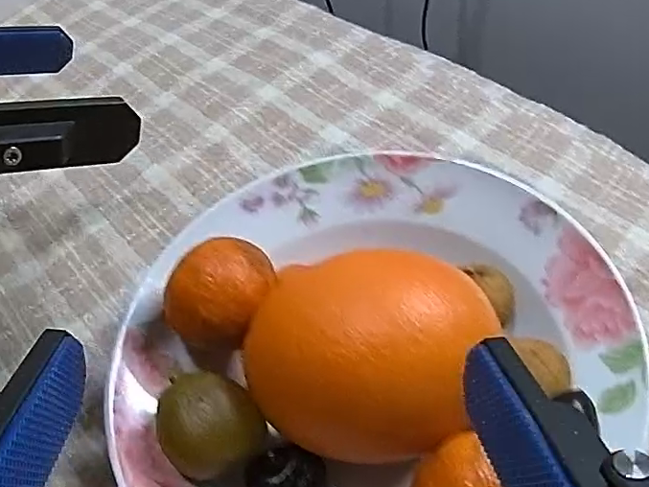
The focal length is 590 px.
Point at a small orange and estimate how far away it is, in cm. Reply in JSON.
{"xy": [219, 290], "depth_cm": 17.9}
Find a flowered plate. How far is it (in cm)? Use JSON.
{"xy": [582, 290], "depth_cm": 18.3}
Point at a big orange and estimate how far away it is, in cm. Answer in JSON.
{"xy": [366, 353], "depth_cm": 14.5}
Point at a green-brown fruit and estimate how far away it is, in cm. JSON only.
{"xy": [211, 426], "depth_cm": 15.8}
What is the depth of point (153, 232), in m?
0.27
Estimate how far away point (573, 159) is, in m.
0.26
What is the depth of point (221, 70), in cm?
34.1
